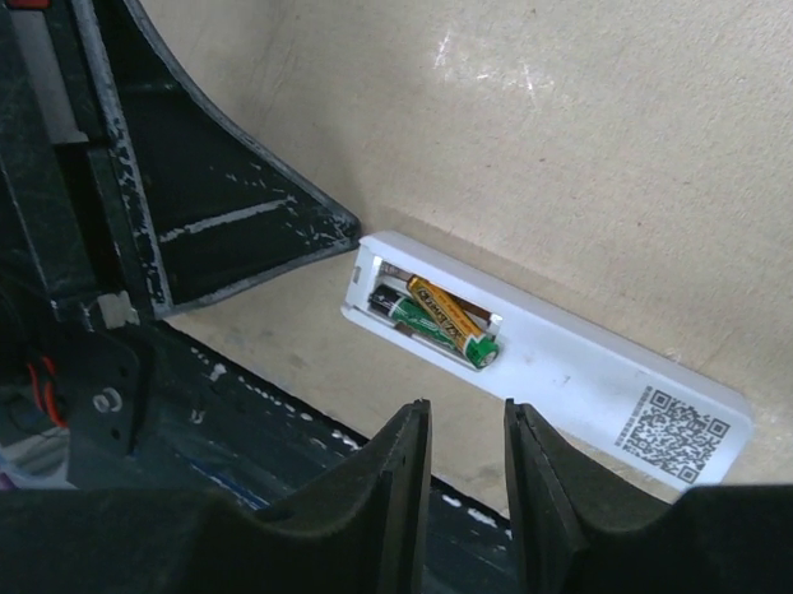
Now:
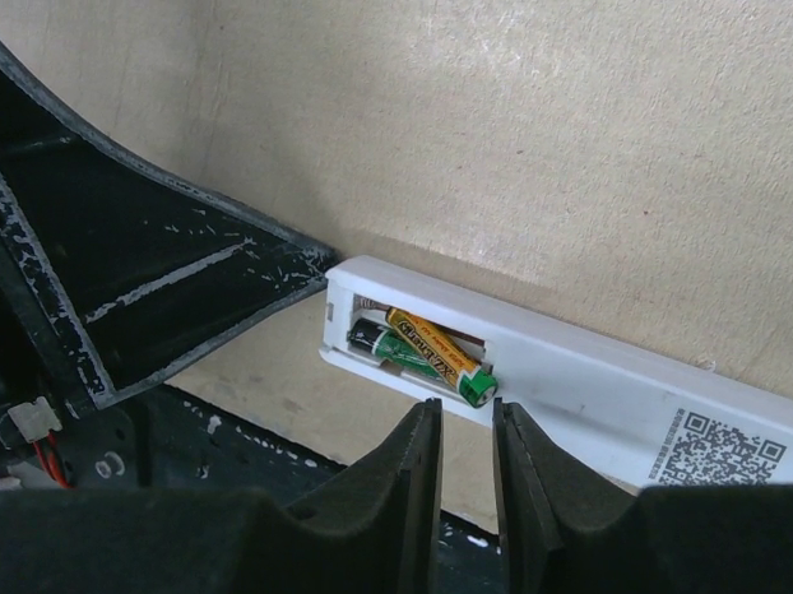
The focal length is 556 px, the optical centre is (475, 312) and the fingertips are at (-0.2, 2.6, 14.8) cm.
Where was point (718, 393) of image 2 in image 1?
[681, 377]
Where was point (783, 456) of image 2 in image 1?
[726, 433]
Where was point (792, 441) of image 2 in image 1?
[735, 422]
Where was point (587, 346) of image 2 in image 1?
[577, 328]
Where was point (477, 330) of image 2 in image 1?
[486, 304]
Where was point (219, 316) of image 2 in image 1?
[258, 260]
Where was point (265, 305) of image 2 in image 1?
[296, 257]
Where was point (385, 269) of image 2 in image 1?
[411, 244]
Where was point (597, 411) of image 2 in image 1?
[579, 382]
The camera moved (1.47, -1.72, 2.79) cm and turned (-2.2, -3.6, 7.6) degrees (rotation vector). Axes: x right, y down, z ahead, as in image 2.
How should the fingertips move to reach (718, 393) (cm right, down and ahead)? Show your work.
Same point in image 1: (681, 377)
Lens distortion: small
Without the rotation = (681, 377) rotated by (2.2, 3.6, -7.6) degrees = (727, 326)
Parallax in y = 326 − 393 = -67 px
Pixels from centre = 326 − 312 = 14 px
Depth = (focal length × move down − pixels from centre × move ahead) / parallax = (556 × (-1.72) − 14 × 2.79) / (-67) = (-956.32 − 39.06) / (-67) = -995.38 / (-67) = 14.9 cm
Right of the camera = (x − centre x) × depth / focal length = (718 − 475) × 14.9 / 556 = 6.5 cm
Down from the camera = (y − centre y) × depth / focal length = (393 − 312) × 14.9 / 556 = 2.2 cm
From the fingertips = (right, down, depth) − fingertips = (6.5, 2.2, 14.9) − (-0.2, 2.6, 14.8) = (6.7, -0.4, 0.1) cm
Is that point where the fingertips would close? no
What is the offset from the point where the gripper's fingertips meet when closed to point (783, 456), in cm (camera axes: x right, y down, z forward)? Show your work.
Same point in image 1: (726, 433)
Lens distortion: small
Without the rotation = (726, 433) rotated by (2.2, 3.6, -7.6) degrees = (780, 377)
Parallax in y = 377 − 456 = -79 px
Pixels from centre = 377 − 312 = 65 px
Depth = (focal length × move down − pixels from centre × move ahead) / parallax = (556 × (-1.72) − 65 × 2.79) / (-79) = (-956.32 − 181.35) / (-79) = -1137.67 / (-79) = 14.4 cm
Right of the camera = (x − centre x) × depth / focal length = (783 − 475) × 14.4 / 556 = 8.0 cm
Down from the camera = (y − centre y) × depth / focal length = (456 − 312) × 14.4 / 556 = 3.7 cm
From the fingertips = (right, down, depth) − fingertips = (8.0, 3.7, 14.4) − (-0.2, 2.6, 14.8) = (8.2, 1.1, -0.4) cm
Is that point where the fingertips would close? no
